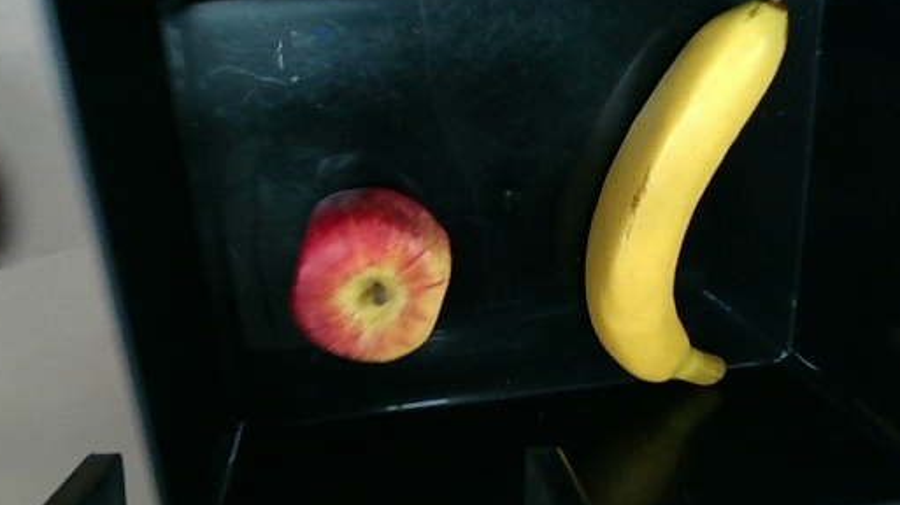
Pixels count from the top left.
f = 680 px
Tap the apple located at (x=376, y=253) on its side nearest the banana located at (x=704, y=100). Does it scoot right or left as the camera sees it?
(a) right
(b) left
Answer: b
Which side of the apple located at (x=376, y=253) is the midpoint between the apple located at (x=376, y=253) and the banana located at (x=704, y=100), left or right?
(a) right
(b) left
Answer: a
